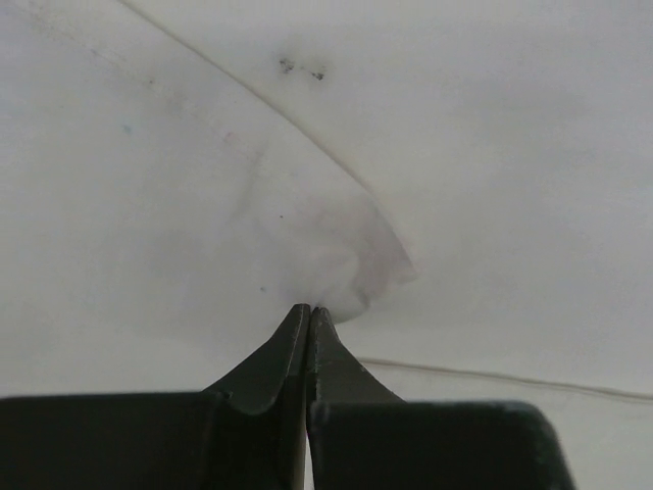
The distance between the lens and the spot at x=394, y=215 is 14.9 centimeters.
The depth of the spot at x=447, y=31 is 12.4 centimeters.
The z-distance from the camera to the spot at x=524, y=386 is 18.0 centimeters.
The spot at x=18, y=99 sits 13.3 centimeters from the camera.
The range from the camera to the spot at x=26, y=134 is 13.8 centimeters.
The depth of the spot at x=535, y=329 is 16.8 centimeters.
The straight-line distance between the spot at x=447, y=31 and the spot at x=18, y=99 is 14.4 centimeters.
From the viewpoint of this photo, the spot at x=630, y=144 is 13.7 centimeters away.
